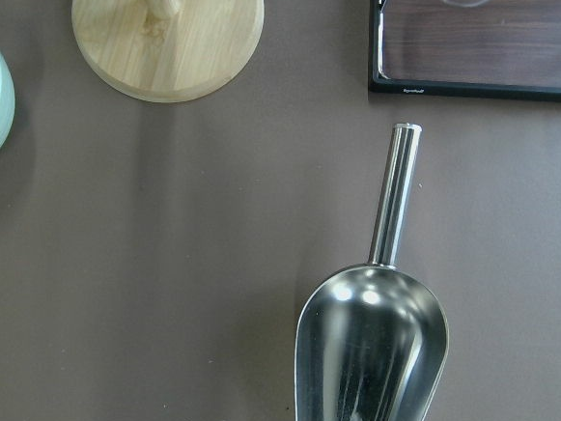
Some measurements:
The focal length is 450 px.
From where this photo was taken, how far away is the surface at (224, 171)? (in cm)
Answer: The depth at the surface at (224, 171) is 34.0 centimetres.
From where this photo was taken, how far away is the surface at (210, 111)? (in cm)
Answer: The depth at the surface at (210, 111) is 34.7 centimetres.
From where this photo was taken, how far away is the surface at (76, 100)? (in cm)
Answer: The depth at the surface at (76, 100) is 34.7 centimetres.
From where this photo was taken, how far away is the surface at (119, 73)? (in cm)
Answer: The depth at the surface at (119, 73) is 33.9 centimetres.
From where this photo was taken, how far away is the surface at (69, 123)? (in cm)
Answer: The depth at the surface at (69, 123) is 34.4 centimetres.
